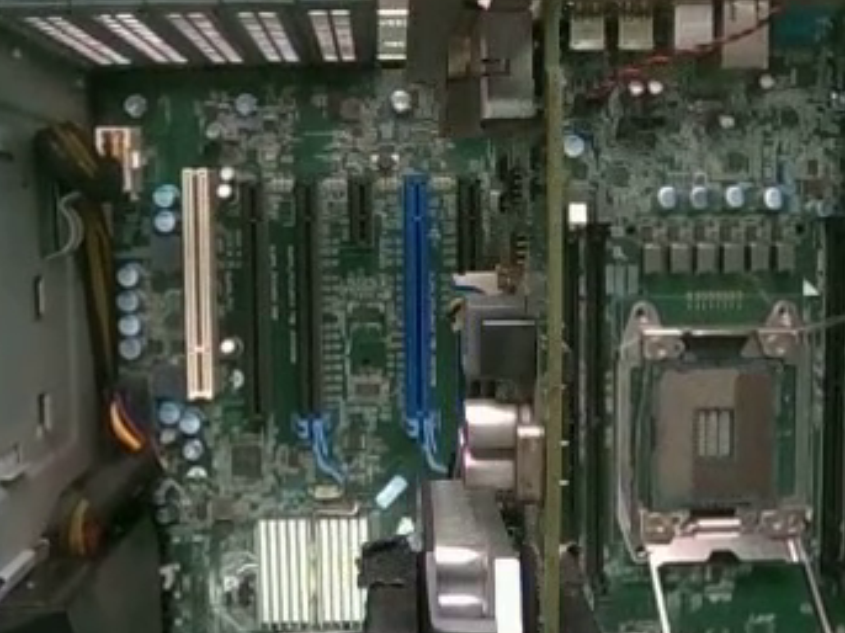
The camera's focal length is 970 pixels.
width across the CPU socket:
0.08 meters
distance between the CPU socket near (708, 397) and the motherboard near (326, 249):
0.16 meters
